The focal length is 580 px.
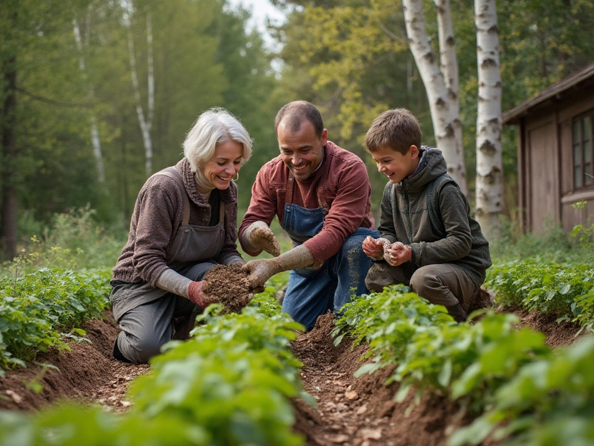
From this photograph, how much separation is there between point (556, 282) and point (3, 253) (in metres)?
13.3

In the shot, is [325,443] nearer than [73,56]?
Yes

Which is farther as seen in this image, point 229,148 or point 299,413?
point 229,148

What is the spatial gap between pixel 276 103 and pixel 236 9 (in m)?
9.18

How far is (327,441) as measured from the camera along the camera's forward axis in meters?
2.51

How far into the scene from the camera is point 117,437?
4.47 feet

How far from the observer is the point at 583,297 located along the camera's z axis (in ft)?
11.0

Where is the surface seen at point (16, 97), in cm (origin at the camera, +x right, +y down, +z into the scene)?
(-809, -361, 1653)

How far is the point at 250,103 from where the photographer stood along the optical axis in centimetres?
3274

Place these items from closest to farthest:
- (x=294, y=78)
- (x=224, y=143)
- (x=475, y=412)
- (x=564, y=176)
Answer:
(x=475, y=412)
(x=224, y=143)
(x=564, y=176)
(x=294, y=78)

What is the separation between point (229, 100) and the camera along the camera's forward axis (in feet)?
106

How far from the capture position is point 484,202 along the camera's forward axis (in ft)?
32.3

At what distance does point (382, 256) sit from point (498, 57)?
6685 millimetres

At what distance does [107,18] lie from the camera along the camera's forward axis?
907 inches

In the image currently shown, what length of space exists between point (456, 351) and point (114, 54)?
1059 inches

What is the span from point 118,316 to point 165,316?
386 millimetres

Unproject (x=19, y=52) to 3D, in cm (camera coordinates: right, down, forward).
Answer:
(-728, -447, 1505)

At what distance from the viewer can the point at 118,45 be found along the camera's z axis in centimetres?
2521

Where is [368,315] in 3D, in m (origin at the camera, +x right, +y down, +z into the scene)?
(0.44, 0.57, 3.58)

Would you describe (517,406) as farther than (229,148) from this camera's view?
No

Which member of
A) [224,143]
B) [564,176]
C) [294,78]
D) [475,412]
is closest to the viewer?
[475,412]

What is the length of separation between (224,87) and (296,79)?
165 inches

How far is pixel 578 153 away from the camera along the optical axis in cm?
1117
